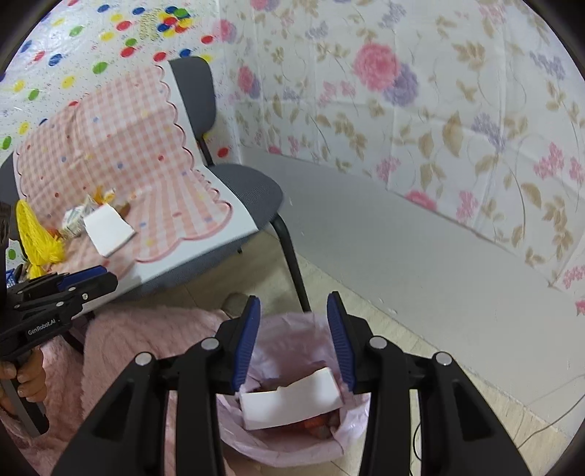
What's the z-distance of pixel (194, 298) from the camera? 805 millimetres
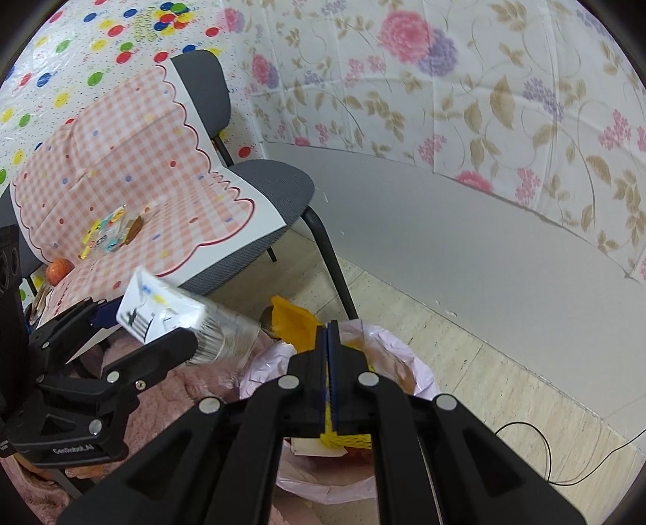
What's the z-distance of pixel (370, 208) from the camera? 636 millimetres
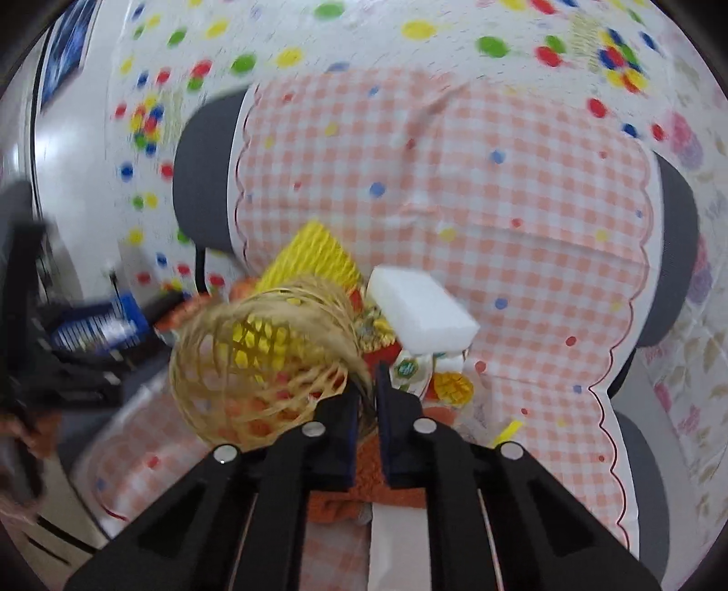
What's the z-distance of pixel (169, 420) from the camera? 228 millimetres
